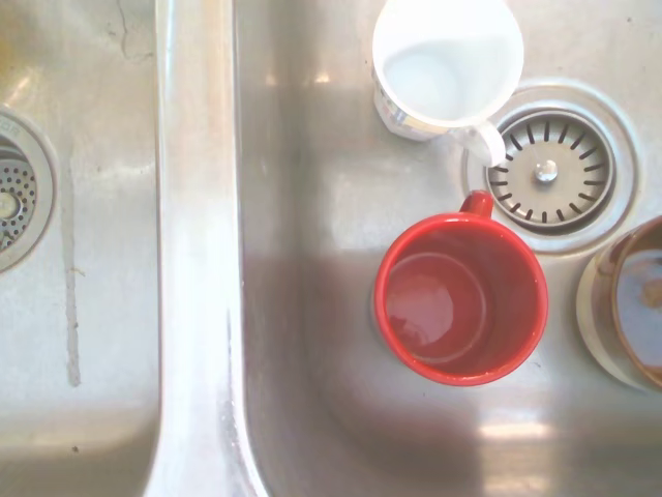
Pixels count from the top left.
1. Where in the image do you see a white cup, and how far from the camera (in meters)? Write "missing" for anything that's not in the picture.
<447, 64>, 0.416 metres
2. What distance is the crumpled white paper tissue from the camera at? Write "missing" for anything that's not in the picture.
missing
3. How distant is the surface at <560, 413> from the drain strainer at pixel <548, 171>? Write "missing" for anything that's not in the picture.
Roughly 0.166 metres.
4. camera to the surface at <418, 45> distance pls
Around 0.410 metres.
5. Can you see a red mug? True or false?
true
